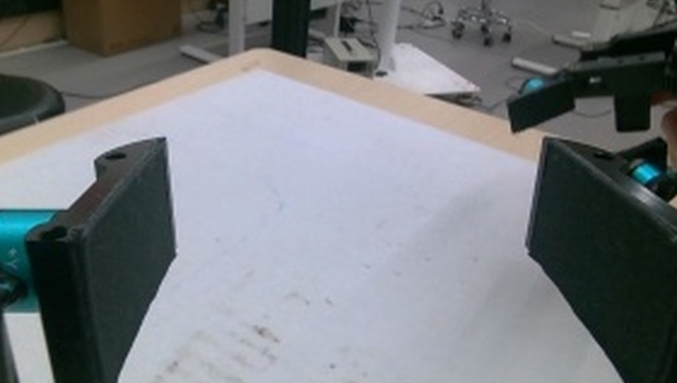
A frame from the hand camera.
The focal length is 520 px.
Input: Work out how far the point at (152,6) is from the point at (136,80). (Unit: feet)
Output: Roughly 1.8 ft in a straight line.
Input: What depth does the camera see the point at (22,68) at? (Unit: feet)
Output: About 7.2 ft.
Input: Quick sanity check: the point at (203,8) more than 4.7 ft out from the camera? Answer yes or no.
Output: yes
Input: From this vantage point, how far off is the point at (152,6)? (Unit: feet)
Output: 8.3 ft, roughly.
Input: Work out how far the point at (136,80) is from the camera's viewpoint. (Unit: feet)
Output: About 7.2 ft from the camera.
